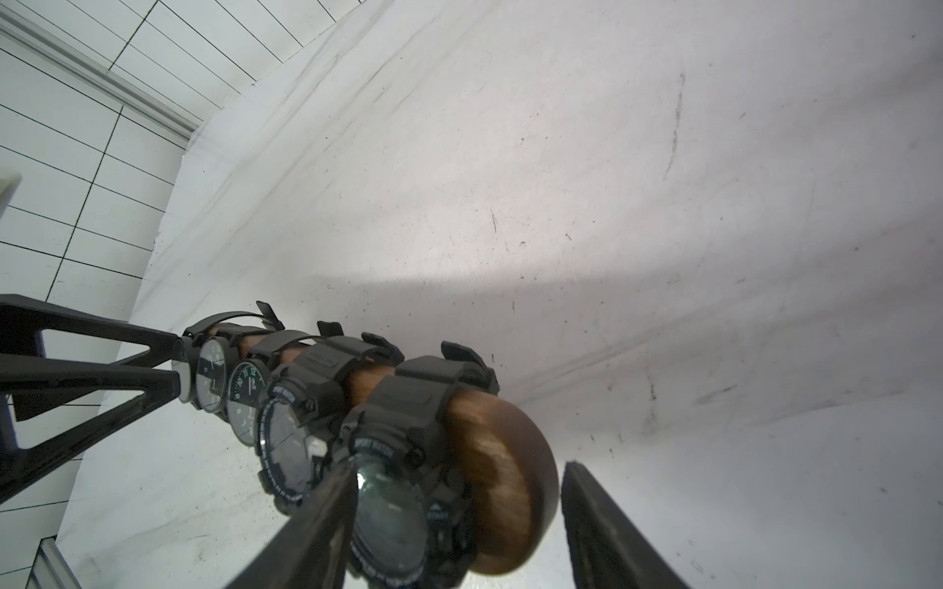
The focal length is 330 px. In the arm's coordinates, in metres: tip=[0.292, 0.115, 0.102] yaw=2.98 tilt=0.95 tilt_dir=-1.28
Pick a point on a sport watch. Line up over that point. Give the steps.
Sport watch: pixel (392, 515)
Spot straight below the gripper: (460, 482)
Offset right in the image: about -0.019 m
Offset up in the image: about -0.009 m
Image right, in the arm's axes = (cos(yaw), sin(yaw)) = (cos(2.98), sin(2.98)) = (-0.987, 0.161)
Image up, in the arm's axes = (-sin(yaw), cos(yaw)) = (-0.161, -0.987)
Move = offset right * image right + offset up * image up = -0.019 * (-0.987, 0.161) + (-0.009) * (-0.161, -0.987) = (0.020, 0.006) m
Goal = tip + move = (0.292, 0.115) + (0.020, 0.006) = (0.312, 0.121) m
Distance to move = sqrt(0.020^2 + 0.006^2) = 0.021 m
Lined up already (within 0.02 m)? 0.021 >= 0.02, so no
